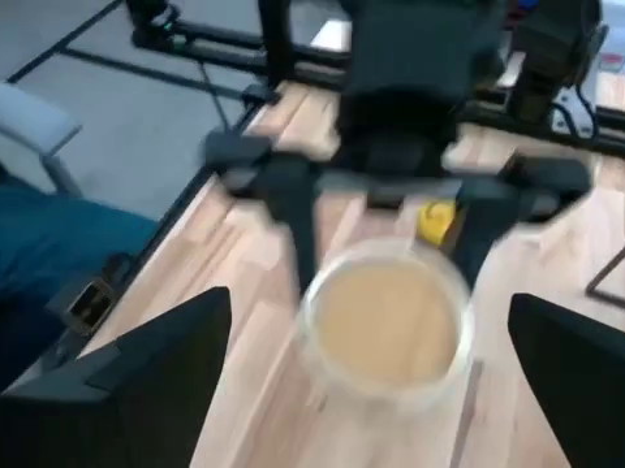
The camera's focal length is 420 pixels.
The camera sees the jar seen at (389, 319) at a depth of 145 mm.
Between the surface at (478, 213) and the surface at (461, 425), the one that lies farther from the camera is the surface at (461, 425).
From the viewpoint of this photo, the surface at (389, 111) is 179 mm away.
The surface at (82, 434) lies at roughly 54 mm from the camera.
